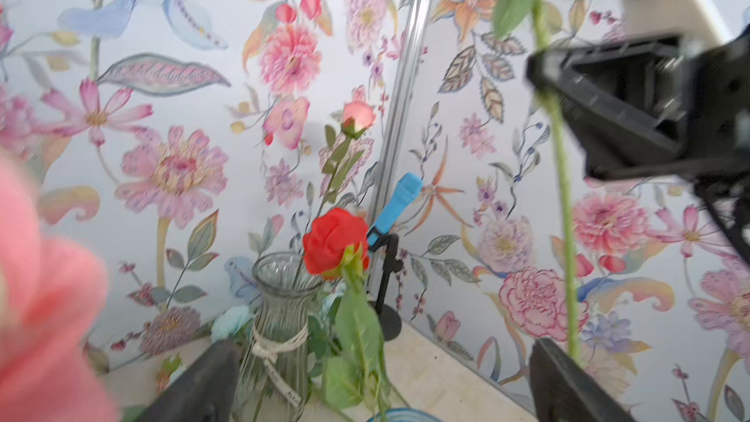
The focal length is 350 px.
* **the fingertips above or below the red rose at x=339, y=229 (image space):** below
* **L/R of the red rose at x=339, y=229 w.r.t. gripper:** left
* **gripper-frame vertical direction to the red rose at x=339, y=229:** down
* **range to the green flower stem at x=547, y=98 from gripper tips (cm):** 15.0
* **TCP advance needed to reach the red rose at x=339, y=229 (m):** 0.225
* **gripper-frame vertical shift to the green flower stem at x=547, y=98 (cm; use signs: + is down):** -3.2
